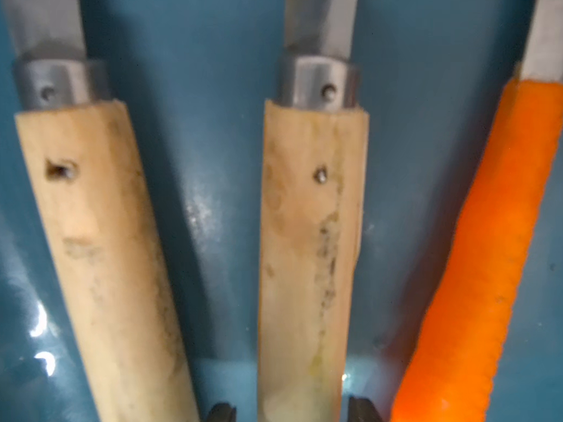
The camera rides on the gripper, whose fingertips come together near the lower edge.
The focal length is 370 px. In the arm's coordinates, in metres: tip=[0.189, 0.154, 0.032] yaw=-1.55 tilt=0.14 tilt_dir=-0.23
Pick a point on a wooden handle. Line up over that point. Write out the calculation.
Wooden handle: pixel (78, 142)
Where the gripper would land: (294, 421)
Offset right in the picture ≈ -0.043 m
Offset up in the picture ≈ 0.068 m
Picture right, in the arm's axes = (cos(yaw), sin(yaw)) = (cos(-1.55), sin(-1.55)) = (0.021, -1.000)
Picture up, in the arm's axes = (-sin(yaw), cos(yaw)) = (1.000, 0.021)
Move = offset right × picture right + offset up × picture up = -0.043 × (0.021, -1.000) + 0.068 × (1.000, 0.021) = (0.067, 0.044) m
Goal = tip + move = (0.189, 0.154) + (0.067, 0.044) = (0.256, 0.198) m
Length of the move = √(0.067² + 0.044²) = 0.080 m
Lined up to begin with (within 0.02 m)? 0.080 ≥ 0.02, so no
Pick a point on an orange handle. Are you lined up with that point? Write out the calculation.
Orange handle: pixel (440, 405)
Where the gripper would land: (294, 421)
Offset right in the picture ≈ 0.040 m
Offset up in the picture ≈ -0.001 m
Picture right, in the arm's axes = (cos(yaw), sin(yaw)) = (cos(-1.55), sin(-1.55)) = (0.021, -1.000)
Picture up, in the arm's axes = (-sin(yaw), cos(yaw)) = (1.000, 0.021)
Move = offset right × picture right + offset up × picture up = 0.040 × (0.021, -1.000) + (-0.001) × (1.000, 0.021) = (0.000, -0.040) m
Goal = tip + move = (0.189, 0.154) + (0.000, -0.040) = (0.189, 0.114) m
Length of the move = √(0.000² + (-0.040)²) = 0.040 m
Lined up (within 0.02 m)? 0.040 ≥ 0.02, so no
